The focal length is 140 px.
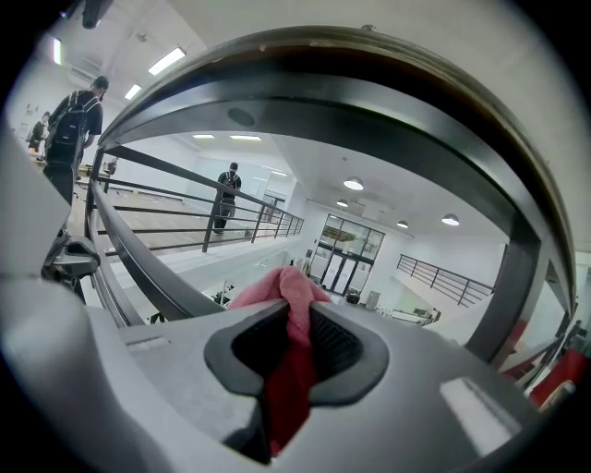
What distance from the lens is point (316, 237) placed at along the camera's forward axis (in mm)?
7091

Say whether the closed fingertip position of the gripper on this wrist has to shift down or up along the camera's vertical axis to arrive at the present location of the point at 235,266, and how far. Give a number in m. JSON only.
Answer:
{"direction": "down", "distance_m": 0.477}

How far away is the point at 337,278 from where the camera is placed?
7101 millimetres

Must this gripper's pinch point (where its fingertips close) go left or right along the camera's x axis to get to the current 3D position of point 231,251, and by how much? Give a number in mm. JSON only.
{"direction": "left", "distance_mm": 1026}

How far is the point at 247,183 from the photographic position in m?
4.663

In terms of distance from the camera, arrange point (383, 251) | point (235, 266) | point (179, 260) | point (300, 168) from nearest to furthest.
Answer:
point (179, 260)
point (235, 266)
point (300, 168)
point (383, 251)

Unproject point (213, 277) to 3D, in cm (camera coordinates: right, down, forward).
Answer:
(-106.9, 57.4, 149.7)

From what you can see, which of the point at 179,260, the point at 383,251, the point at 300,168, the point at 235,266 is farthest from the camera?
the point at 383,251

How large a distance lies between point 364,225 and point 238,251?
6471 mm

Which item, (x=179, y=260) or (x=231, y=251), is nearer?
(x=179, y=260)

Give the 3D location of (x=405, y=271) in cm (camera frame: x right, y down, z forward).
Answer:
(475.1, 182.9, 530.9)

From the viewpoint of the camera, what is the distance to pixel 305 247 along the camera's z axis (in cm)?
715.3

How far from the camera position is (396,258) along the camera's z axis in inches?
245.45

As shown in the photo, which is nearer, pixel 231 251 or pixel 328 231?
pixel 231 251

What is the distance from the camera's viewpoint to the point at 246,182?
15.315ft

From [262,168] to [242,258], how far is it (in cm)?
372.2

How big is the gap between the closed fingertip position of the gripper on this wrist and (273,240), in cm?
364.5

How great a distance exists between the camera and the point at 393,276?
600.9 cm

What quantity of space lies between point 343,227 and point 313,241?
1692 mm

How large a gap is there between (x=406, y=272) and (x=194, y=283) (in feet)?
23.509

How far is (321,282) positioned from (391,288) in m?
3.745

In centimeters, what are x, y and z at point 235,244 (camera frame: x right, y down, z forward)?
(-114.3, 23.4, 227.0)

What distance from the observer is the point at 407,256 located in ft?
18.164

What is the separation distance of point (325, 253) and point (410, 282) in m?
4.189

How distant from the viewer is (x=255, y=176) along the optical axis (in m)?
4.635

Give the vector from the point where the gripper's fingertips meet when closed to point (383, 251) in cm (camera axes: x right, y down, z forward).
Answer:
(424.7, 101.9, 638.1)

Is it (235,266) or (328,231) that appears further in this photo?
(328,231)
